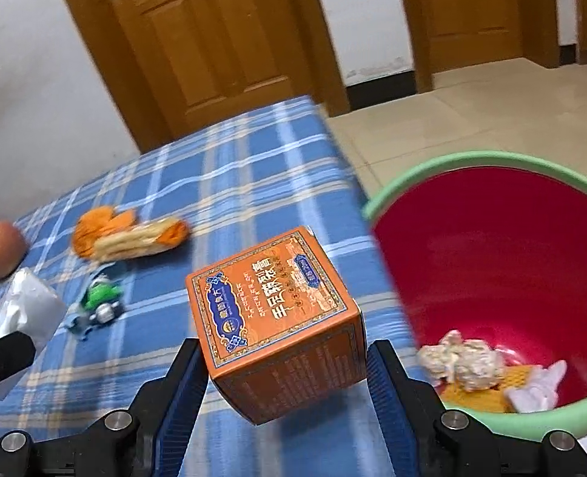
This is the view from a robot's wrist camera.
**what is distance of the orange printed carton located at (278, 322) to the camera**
about 0.3 feet

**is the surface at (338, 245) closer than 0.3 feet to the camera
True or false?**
false

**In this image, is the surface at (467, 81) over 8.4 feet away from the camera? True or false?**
false

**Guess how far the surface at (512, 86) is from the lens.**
about 4.9 feet

